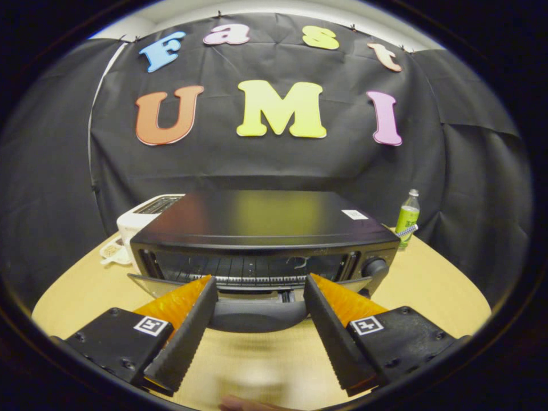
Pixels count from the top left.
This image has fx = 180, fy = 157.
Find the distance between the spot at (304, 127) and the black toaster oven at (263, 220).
Roughly 57.1cm.
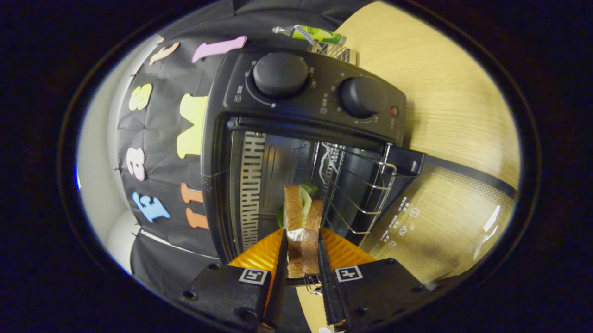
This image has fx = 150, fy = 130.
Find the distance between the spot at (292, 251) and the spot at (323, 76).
Roughly 15.4cm.
